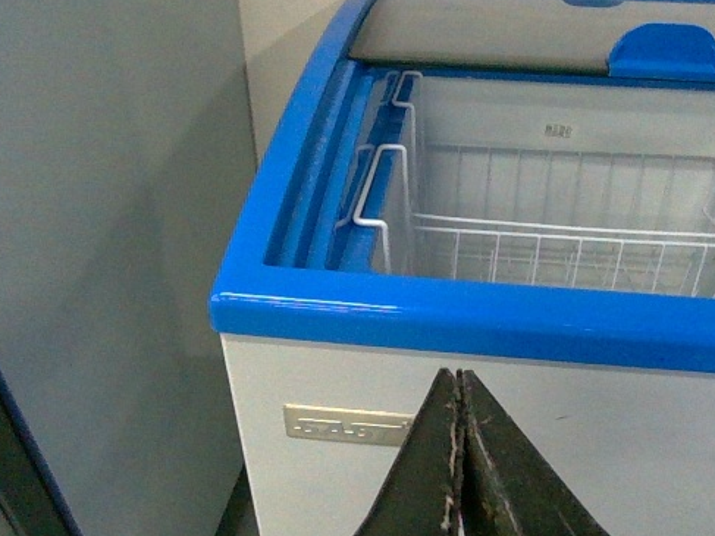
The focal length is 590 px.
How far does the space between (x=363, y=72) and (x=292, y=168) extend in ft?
0.581

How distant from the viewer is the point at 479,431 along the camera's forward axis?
3.12 inches

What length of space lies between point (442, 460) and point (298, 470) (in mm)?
256

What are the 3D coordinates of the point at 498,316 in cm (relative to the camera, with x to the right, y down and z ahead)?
(5.8, 2.0, 23.6)

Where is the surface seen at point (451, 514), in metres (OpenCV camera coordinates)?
(0.011, 0.028, 0.066)

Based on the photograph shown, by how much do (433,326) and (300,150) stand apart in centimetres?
16.5

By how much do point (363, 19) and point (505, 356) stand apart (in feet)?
1.382

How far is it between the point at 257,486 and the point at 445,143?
21.09 inches

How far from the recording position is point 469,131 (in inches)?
28.98

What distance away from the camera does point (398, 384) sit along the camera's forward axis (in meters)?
0.268

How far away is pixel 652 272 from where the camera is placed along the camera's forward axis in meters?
0.653

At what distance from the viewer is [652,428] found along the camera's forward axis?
26.5 cm

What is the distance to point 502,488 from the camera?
0.228 ft

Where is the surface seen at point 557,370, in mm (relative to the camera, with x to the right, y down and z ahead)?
(88, 45, 251)

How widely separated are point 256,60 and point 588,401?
0.721 metres

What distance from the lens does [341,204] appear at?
354 millimetres

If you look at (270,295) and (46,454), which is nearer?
(270,295)

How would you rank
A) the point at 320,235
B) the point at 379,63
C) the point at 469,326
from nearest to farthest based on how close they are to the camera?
the point at 469,326 < the point at 320,235 < the point at 379,63

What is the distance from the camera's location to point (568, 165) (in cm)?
73.9

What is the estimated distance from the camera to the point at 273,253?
0.929 ft

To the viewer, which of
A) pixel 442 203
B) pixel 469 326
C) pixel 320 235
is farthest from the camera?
pixel 442 203

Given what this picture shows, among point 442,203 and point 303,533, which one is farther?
point 442,203
